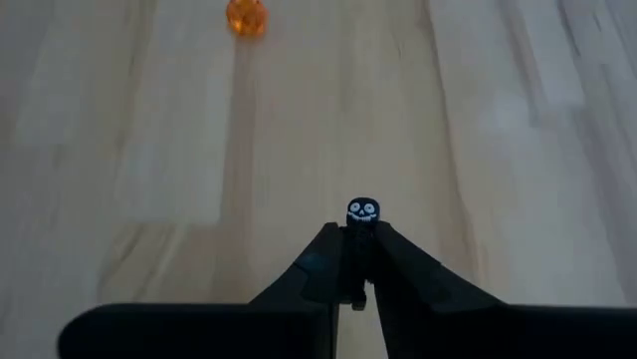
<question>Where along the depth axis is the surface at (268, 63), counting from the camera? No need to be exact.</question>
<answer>19 cm</answer>
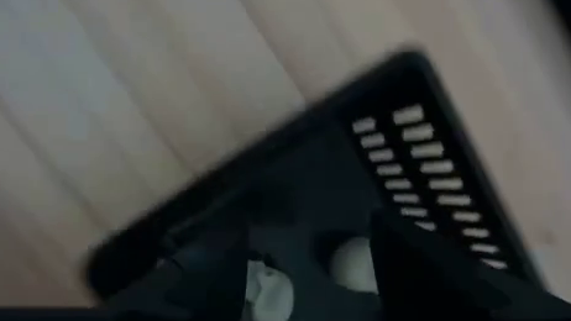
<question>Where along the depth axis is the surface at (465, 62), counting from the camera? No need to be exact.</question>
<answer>19 cm</answer>
